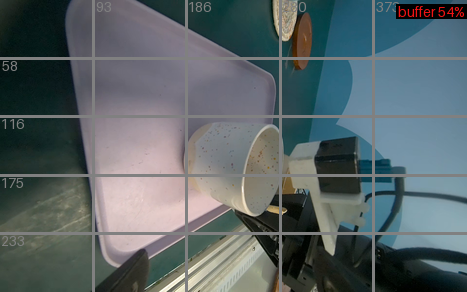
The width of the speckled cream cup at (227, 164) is 11.7 centimetres.
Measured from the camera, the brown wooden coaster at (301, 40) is 38.9 centimetres away.
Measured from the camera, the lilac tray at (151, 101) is 15.7 centimetres away.
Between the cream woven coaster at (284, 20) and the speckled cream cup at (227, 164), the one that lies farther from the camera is the cream woven coaster.
